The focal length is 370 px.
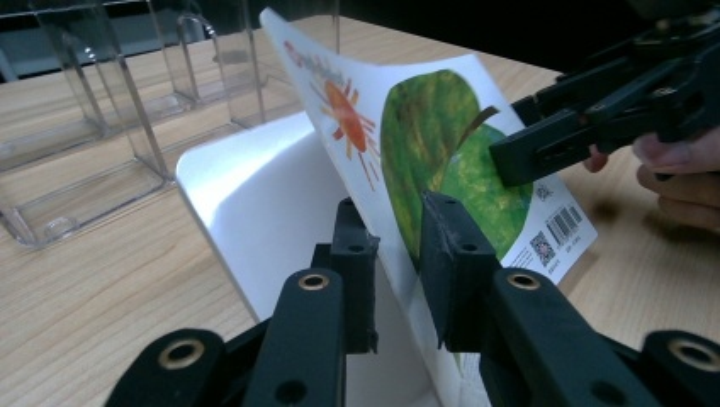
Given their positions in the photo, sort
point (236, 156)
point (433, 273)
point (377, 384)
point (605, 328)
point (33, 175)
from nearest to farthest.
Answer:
point (433, 273) < point (377, 384) < point (236, 156) < point (605, 328) < point (33, 175)

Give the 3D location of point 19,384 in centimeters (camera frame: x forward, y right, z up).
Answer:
(14.7, -13.7, -7.2)

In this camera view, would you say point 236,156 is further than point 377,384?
Yes

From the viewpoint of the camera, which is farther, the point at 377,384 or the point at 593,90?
the point at 593,90

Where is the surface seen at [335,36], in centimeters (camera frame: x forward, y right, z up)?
(29.5, -2.0, 13.5)

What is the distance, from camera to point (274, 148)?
16.3 cm

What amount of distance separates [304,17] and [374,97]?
17.6cm

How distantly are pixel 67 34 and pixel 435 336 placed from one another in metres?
0.259

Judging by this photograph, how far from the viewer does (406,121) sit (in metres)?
0.146

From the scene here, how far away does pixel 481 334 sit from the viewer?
76 mm

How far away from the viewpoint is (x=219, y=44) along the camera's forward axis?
0.850ft

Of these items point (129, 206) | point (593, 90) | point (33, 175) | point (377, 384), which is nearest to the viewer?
point (377, 384)

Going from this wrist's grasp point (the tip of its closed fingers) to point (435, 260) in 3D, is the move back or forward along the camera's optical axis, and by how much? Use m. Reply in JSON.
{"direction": "back", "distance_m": 0.026}

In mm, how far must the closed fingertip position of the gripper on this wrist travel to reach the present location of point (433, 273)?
27

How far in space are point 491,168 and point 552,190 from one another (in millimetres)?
49

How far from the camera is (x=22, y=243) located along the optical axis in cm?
20.2

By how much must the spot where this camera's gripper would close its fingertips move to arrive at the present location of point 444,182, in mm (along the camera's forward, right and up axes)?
(39, 25, 16)

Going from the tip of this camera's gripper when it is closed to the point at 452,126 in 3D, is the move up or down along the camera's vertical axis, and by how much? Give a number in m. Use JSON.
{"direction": "up", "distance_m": 0.044}

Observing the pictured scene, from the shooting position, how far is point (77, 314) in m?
0.172

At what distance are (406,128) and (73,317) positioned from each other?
0.175m

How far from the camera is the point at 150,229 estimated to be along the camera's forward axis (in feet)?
0.711

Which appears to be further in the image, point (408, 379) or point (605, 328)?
point (605, 328)

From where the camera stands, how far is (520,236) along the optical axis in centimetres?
17.2

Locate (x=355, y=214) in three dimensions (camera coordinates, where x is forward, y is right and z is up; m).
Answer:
(0.098, -0.001, -0.003)

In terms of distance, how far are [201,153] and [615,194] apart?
0.269 m

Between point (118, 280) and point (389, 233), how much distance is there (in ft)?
0.533

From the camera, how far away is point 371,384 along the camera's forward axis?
12.8cm
